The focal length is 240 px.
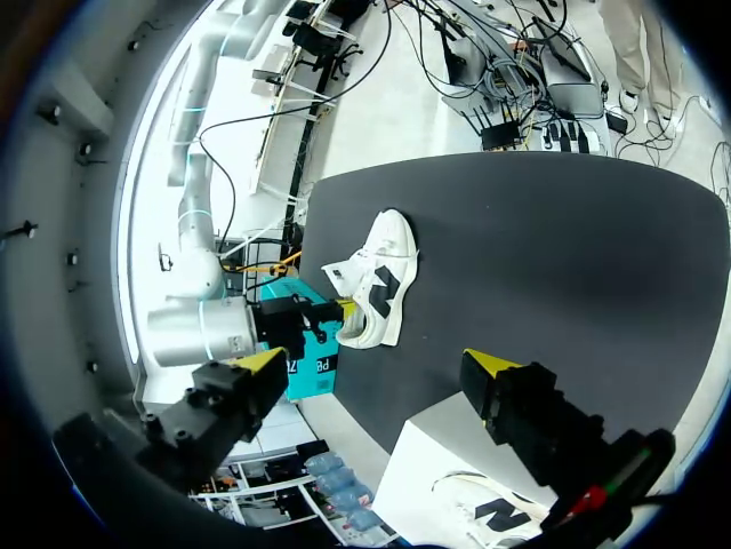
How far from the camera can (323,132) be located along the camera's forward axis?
9.185 ft

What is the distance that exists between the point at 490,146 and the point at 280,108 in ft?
8.464

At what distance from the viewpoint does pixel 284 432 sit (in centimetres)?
248.6

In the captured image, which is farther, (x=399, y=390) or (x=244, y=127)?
(x=244, y=127)

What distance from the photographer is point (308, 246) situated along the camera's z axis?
2.944ft

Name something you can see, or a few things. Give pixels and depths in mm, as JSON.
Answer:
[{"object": "shoebox", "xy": [447, 452], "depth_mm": 210}, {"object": "shoe", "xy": [377, 279], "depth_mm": 446}]

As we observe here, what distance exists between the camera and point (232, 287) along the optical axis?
2.610 metres

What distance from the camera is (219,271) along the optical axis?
1.176 feet

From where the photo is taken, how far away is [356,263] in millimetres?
440

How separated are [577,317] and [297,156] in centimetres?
367.4

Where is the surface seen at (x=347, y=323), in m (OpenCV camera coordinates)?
(-0.055, 0.118, 0.491)

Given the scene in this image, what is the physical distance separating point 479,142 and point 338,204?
0.945 meters

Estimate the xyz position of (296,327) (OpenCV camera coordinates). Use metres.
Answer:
(-0.124, 0.098, 0.362)

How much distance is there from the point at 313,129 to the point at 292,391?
353.9 centimetres

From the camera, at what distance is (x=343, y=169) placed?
2276 millimetres

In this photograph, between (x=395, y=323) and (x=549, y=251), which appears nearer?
(x=549, y=251)

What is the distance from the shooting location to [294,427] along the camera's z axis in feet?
8.678

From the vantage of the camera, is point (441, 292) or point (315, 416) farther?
point (315, 416)
